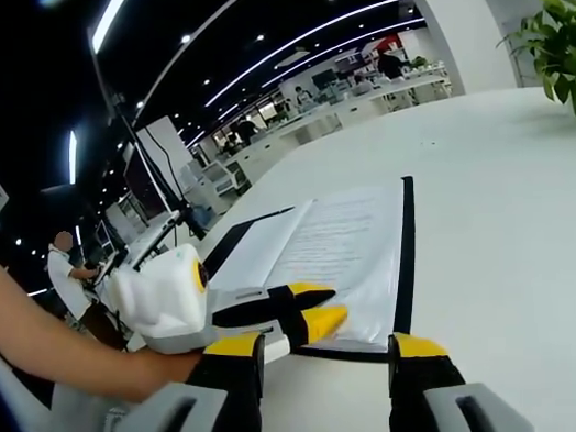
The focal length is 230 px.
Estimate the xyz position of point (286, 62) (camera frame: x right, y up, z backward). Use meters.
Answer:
(-0.202, 4.230, -5.374)

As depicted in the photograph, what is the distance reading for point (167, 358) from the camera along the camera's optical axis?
0.147 metres

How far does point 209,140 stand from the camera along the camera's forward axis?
553.4 centimetres

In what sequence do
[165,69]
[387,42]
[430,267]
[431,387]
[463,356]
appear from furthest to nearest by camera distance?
[387,42] > [165,69] > [430,267] > [463,356] > [431,387]

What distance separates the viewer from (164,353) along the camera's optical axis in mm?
146

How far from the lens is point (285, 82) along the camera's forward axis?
5.456m

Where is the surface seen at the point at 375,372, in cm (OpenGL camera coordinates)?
(6.7, -12.6, -14.6)

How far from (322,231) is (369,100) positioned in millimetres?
2247

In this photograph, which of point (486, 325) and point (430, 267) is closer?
point (486, 325)

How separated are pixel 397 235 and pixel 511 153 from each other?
292 mm

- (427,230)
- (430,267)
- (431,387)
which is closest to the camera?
(431,387)

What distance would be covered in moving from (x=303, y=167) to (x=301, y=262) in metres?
0.527

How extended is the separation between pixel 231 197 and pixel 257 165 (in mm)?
844

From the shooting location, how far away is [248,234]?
1.752 feet

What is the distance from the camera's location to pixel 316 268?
0.936 feet

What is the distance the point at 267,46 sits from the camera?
168.44 inches

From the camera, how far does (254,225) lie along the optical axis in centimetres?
56.2

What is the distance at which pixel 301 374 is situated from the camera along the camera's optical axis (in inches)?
7.11

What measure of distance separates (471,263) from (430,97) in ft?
16.180

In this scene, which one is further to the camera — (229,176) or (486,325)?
(229,176)

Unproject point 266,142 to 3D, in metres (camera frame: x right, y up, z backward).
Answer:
(-0.295, 0.959, -2.922)

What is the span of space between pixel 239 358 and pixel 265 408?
0.488 feet

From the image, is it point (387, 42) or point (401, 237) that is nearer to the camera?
point (401, 237)
